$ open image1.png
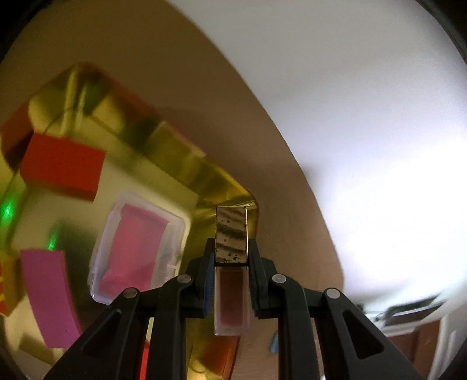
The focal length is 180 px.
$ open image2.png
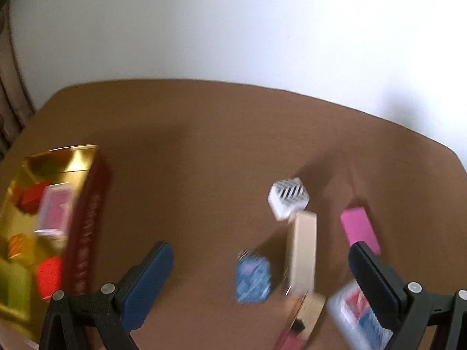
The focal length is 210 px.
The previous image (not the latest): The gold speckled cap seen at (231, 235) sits 10.8 centimeters from the camera.
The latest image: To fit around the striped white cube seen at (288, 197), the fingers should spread 5.1 centimeters.
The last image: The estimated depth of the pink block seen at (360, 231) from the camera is 25.8 centimeters.
